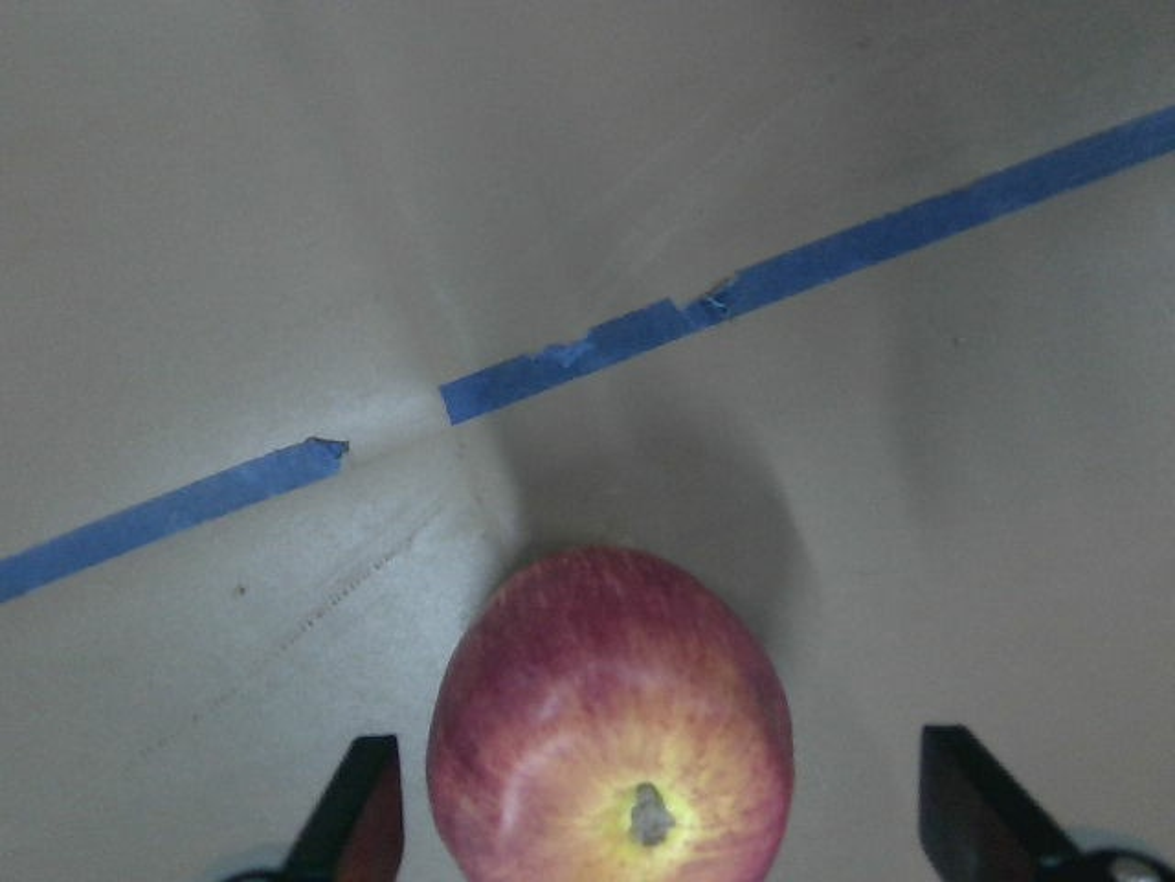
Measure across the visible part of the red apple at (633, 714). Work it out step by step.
Physical span ≈ 6.9 cm
Edges: (436, 714), (788, 714)
Apparent span = 788 - 436 = 352 px
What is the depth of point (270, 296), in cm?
19.7
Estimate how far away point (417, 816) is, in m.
0.222
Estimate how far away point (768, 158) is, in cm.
19.3
